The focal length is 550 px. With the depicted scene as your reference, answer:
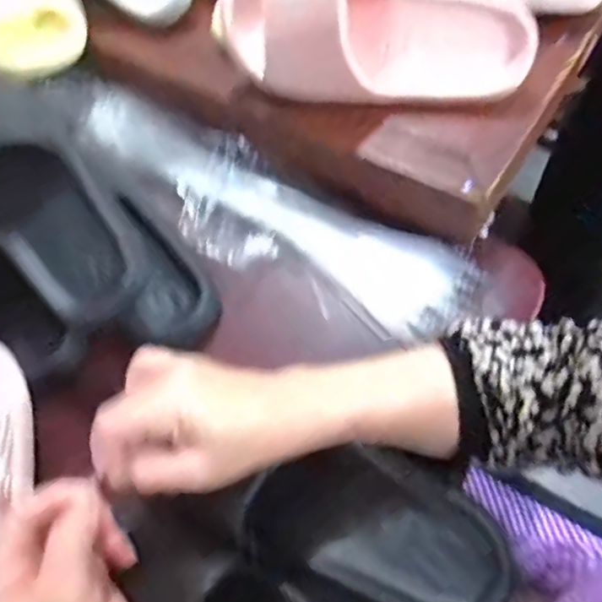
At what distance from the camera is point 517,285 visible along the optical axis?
46.2 cm

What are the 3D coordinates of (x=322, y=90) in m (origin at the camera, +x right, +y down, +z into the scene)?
(0.018, -0.174, 0.446)

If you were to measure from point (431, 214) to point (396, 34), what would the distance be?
0.501ft

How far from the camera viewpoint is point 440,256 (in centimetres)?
46.6

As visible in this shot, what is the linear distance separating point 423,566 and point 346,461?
0.261 ft

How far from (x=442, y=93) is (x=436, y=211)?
0.339 feet

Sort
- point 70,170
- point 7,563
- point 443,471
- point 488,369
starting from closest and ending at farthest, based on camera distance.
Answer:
point 7,563, point 488,369, point 443,471, point 70,170

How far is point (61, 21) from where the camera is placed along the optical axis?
54.8 centimetres

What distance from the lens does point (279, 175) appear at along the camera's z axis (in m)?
0.508

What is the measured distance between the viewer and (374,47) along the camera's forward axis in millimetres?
450

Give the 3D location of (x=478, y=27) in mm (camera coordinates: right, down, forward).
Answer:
(143, -221, 428)

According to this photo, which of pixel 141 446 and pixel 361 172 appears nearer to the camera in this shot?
pixel 141 446

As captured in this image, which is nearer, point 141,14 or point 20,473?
point 20,473

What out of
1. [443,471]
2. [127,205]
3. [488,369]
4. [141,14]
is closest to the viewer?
[488,369]

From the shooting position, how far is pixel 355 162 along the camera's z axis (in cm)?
46.3

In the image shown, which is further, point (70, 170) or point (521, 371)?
point (70, 170)

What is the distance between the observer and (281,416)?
32.5cm

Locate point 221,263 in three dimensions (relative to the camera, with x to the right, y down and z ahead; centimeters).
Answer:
(-6.8, -3.4, 48.3)

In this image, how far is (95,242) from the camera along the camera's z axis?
1.390 ft

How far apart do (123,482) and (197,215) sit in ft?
0.829

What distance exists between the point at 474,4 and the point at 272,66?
6.70 inches

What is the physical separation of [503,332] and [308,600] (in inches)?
8.23

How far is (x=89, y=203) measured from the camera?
0.430 metres
